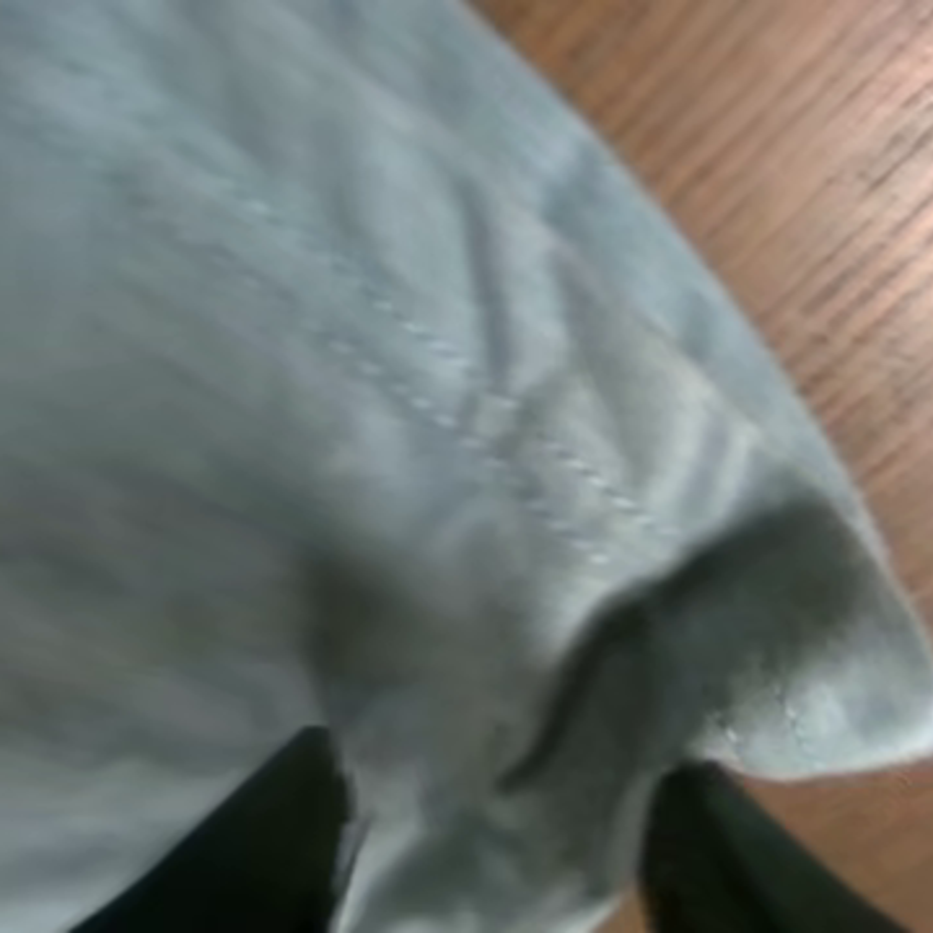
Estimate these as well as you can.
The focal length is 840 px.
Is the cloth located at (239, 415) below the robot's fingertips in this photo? No
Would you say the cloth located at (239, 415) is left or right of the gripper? Left
